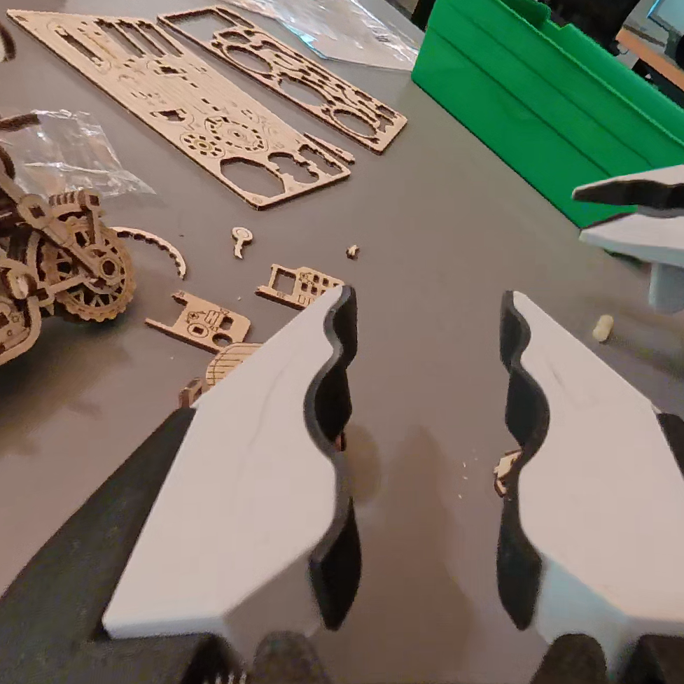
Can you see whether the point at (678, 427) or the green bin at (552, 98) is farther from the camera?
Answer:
The green bin at (552, 98) is the more distant one.
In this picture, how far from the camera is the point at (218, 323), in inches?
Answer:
Somewhere near 8.8 in.
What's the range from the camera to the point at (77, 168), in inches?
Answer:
Approximately 10.0 in.
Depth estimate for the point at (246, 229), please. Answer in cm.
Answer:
About 27.1 cm.
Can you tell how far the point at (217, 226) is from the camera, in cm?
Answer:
Its depth is about 26.9 cm.
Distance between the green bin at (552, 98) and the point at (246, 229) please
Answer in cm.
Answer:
31.8 cm
